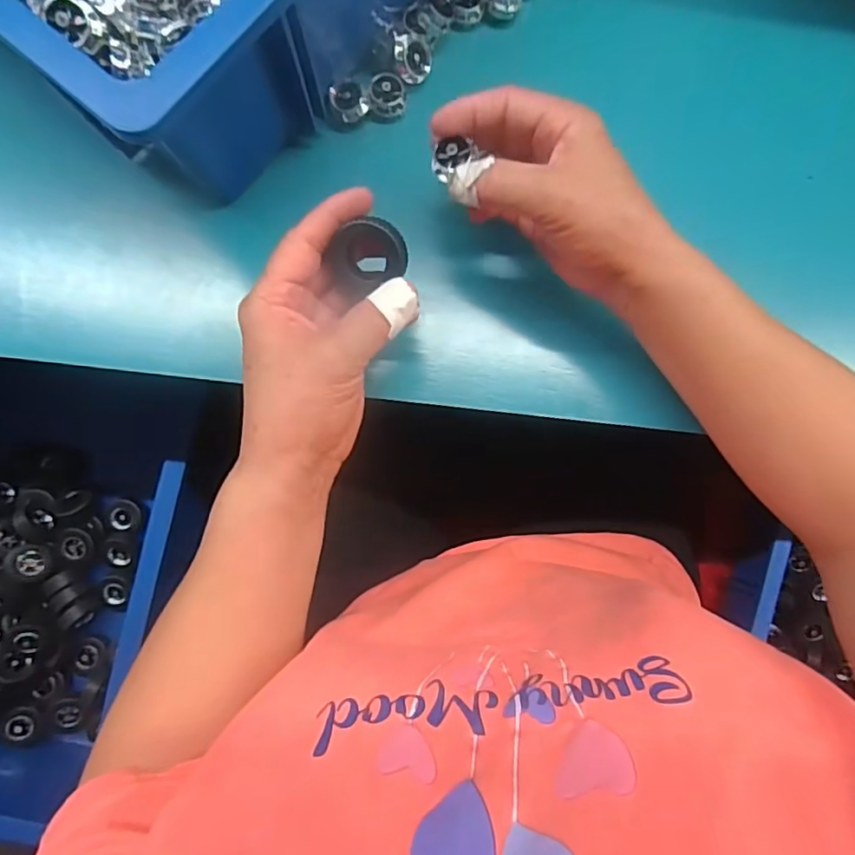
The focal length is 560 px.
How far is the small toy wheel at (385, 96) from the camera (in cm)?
35.7
